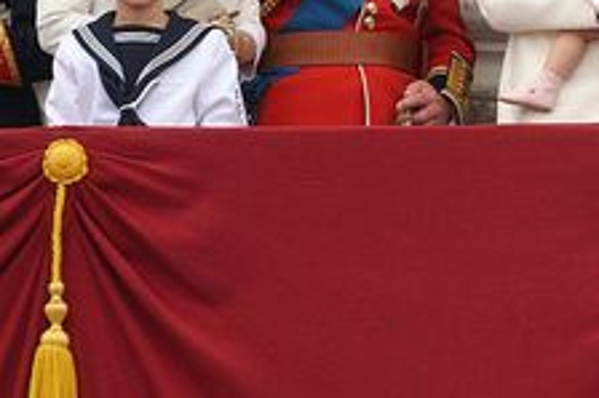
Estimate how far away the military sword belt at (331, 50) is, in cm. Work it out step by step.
Endpoints: (266, 48), (420, 51)
True size ≈ 37.7 cm
Size in the image = √((420 − 266)² + (51 − 48)²) = 154 px
Focal length ≈ 8240 px
Distance = focal length × true size / size in the image = 8240 × 37.7 / 154 = 2017.2 cm
